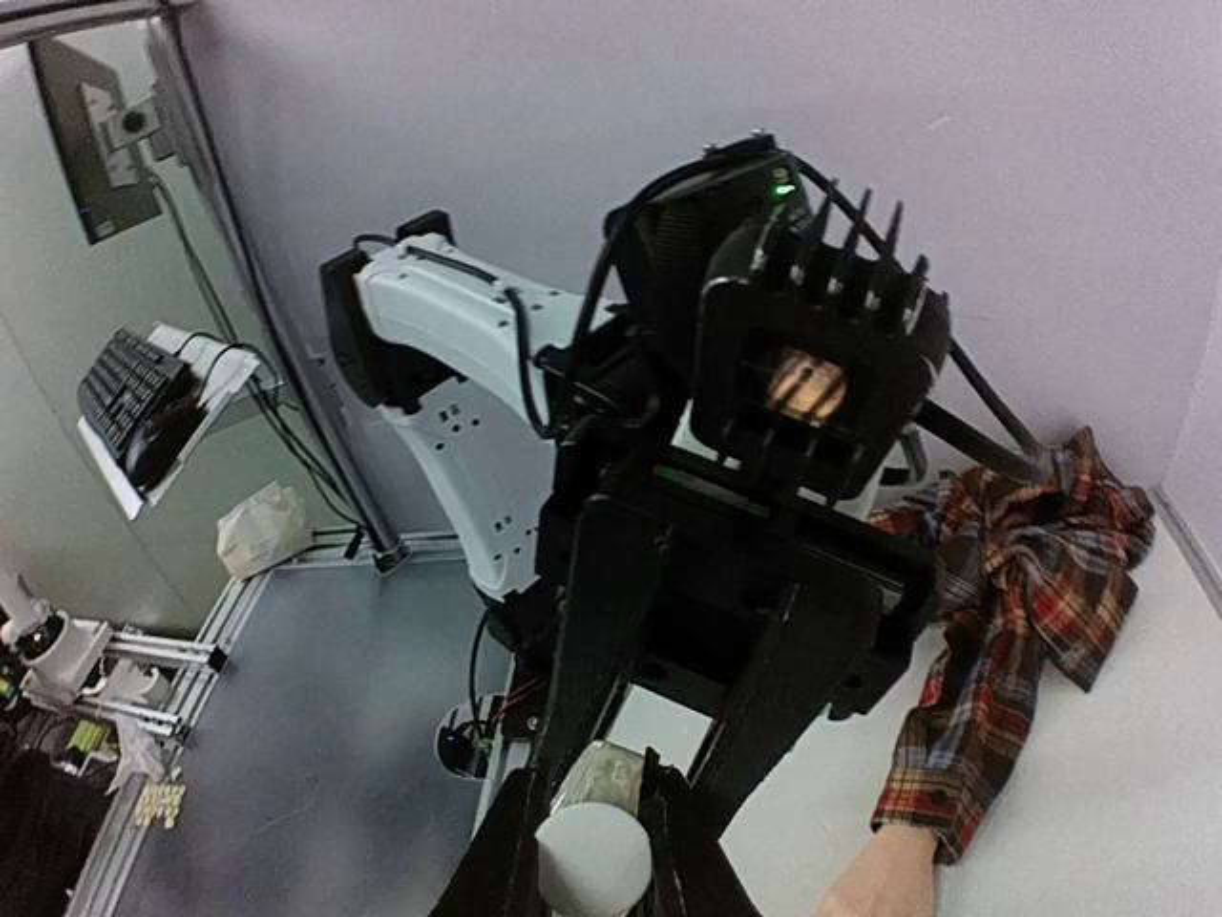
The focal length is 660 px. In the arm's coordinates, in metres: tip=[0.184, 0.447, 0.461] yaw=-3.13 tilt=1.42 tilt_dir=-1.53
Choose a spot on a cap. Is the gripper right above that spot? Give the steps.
Cap: pixel (592, 870)
Spot straight below the gripper: below the image
Offset right in the image ≈ 0.000 m
Offset up in the image ≈ -0.019 m (as if seen from straight overhead; perspective puts the point's pixel above the landing spot)
Image right, in the arm's axes = (cos(yaw), sin(yaw)) = (cos(-3.13), sin(-3.13)) = (-1.000, -0.012)
Image up, in the arm's axes = (-sin(yaw), cos(yaw)) = (0.012, -1.000)
Move = offset right × image right + offset up × image up = 0.000 × (-1.000, -0.012) + (-0.019) × (0.012, -1.000) = (0.000, 0.019) m
New position = tip + move = (0.184, 0.447) + (0.000, 0.019) = (0.184, 0.466) m
Length of the move = √(0.000² + 0.019²) = 0.019 m
Lined up (within 0.02 m)? 0.019 < 0.02, so yes
